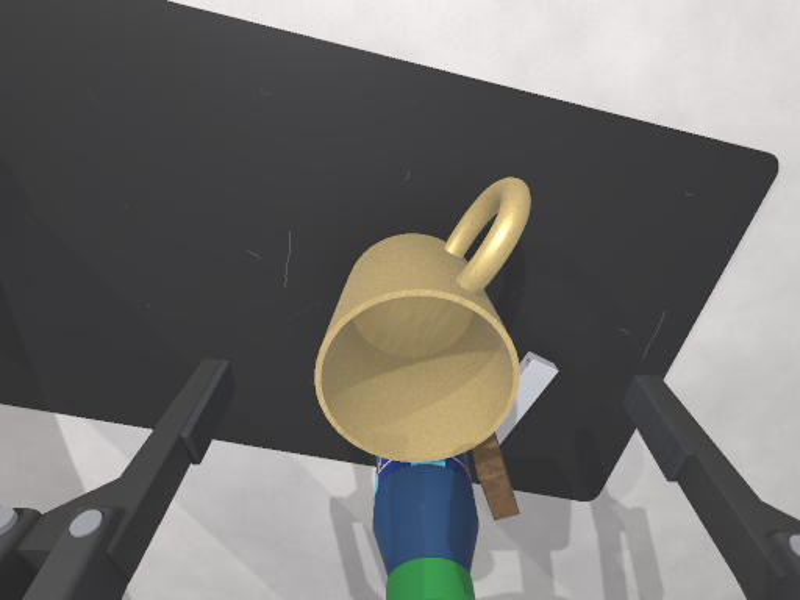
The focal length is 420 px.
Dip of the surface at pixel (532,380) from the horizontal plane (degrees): 1
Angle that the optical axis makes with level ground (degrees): 67
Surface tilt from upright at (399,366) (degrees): 2
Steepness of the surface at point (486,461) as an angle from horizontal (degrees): 90
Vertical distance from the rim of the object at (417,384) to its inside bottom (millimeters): 71
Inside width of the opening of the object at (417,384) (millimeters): 67
